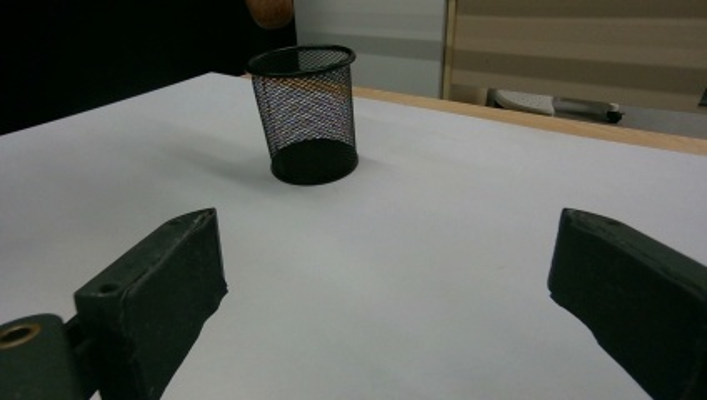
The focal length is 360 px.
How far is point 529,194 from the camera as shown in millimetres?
283

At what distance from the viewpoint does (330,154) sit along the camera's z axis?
30.7cm

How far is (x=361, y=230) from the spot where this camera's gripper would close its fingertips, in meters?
0.147

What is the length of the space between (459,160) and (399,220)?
0.108 m

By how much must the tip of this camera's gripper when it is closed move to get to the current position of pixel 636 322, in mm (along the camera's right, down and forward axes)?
(47, 18, -42)

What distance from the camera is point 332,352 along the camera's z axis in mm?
179

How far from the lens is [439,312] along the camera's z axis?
195 mm

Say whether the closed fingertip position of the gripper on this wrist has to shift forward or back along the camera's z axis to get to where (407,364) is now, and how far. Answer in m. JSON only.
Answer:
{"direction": "forward", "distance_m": 0.059}

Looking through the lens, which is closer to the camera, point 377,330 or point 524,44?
point 377,330

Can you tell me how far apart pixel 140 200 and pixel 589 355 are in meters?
0.332

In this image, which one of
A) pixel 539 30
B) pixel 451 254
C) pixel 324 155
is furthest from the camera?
pixel 539 30

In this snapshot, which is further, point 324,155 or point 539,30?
point 539,30

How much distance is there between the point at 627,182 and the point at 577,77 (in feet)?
3.810

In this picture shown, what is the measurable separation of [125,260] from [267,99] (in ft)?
0.766

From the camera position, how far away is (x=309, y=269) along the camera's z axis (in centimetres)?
23.0

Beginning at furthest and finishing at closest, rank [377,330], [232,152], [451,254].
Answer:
[232,152] > [451,254] > [377,330]

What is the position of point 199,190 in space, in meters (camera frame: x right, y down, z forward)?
(-0.135, -0.008, 0.317)

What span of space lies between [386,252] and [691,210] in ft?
0.709

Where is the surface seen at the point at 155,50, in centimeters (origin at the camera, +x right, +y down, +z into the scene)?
(-64.3, -48.6, 117.6)

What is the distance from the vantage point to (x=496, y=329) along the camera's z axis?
0.185 metres

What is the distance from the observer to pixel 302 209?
0.286 m

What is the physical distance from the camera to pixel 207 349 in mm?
185

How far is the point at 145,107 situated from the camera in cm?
51.9

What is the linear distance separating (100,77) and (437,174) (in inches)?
45.13

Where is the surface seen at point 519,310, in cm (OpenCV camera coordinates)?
(8.9, 5.9, 19.2)

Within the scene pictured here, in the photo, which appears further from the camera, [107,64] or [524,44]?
[524,44]

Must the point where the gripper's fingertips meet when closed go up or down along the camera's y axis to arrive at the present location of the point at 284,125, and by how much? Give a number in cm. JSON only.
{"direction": "up", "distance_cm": 6.5}
